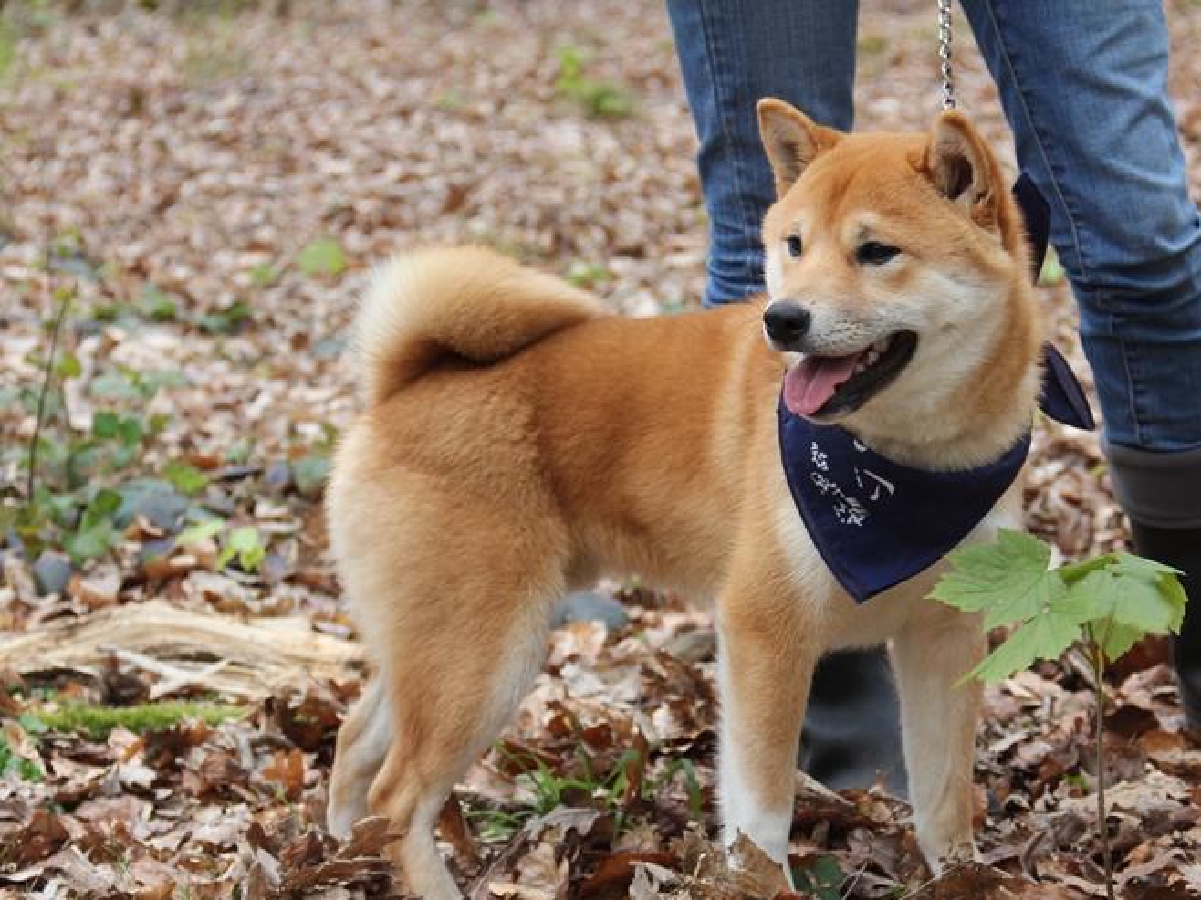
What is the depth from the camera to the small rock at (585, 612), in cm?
420.7
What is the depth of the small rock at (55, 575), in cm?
419.9
